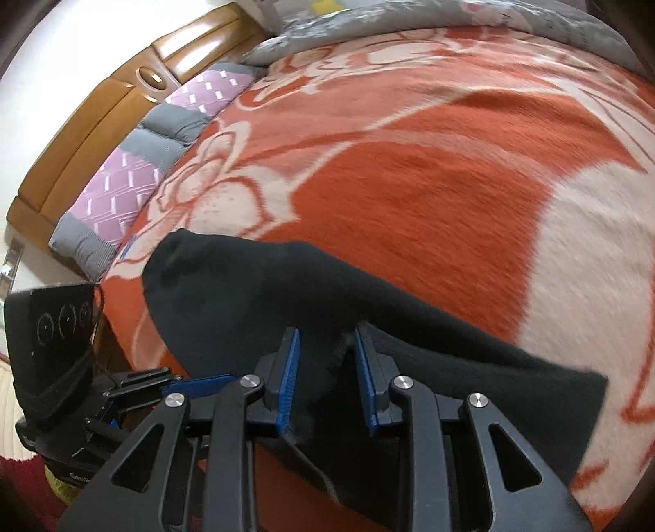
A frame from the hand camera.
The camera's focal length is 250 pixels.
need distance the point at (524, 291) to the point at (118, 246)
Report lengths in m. Approximately 0.97 m
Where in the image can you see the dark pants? (368, 310)
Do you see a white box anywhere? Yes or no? No
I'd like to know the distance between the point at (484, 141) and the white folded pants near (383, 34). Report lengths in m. No white folded pants in this image
